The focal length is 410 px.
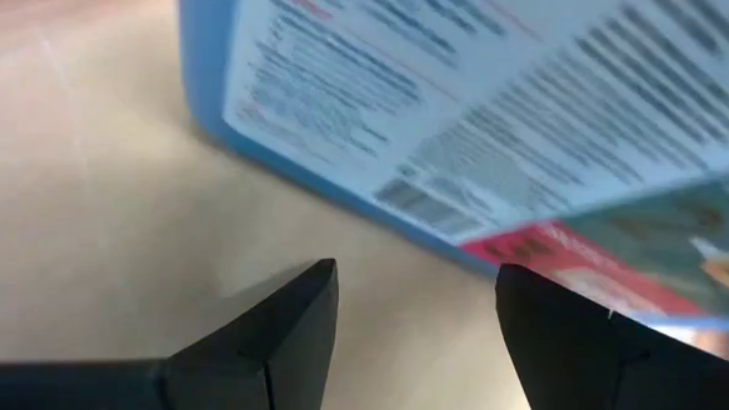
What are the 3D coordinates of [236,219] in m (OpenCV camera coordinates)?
(-0.036, 0.004, 0.115)

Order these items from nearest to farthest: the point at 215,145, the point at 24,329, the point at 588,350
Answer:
the point at 588,350 < the point at 24,329 < the point at 215,145

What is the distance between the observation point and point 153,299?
10.2cm

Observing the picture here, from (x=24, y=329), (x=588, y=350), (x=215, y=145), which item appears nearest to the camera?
(x=588, y=350)

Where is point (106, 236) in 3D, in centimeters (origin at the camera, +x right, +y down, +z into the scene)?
(-6.3, 0.8, 10.0)

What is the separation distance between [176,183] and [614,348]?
105 millimetres

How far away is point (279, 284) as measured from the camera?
11.6 centimetres

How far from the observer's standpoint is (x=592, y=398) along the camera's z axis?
0.211 feet

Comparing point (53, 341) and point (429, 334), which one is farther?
point (429, 334)

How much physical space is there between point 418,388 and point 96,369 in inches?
4.34

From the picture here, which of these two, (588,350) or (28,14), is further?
(28,14)

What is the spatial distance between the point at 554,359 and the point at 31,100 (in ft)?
0.429

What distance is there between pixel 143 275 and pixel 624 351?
103 millimetres

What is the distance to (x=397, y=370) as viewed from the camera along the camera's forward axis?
0.126 meters

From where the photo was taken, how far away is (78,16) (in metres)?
0.108

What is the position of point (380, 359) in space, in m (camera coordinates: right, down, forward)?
(0.005, 0.048, 0.124)

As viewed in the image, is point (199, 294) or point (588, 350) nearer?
point (588, 350)

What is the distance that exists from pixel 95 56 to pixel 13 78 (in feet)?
0.059

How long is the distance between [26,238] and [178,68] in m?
0.057

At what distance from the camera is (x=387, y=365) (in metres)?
0.125

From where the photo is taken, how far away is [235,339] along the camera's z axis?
6.4 centimetres

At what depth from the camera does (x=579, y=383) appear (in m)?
0.068

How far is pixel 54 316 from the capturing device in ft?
0.304
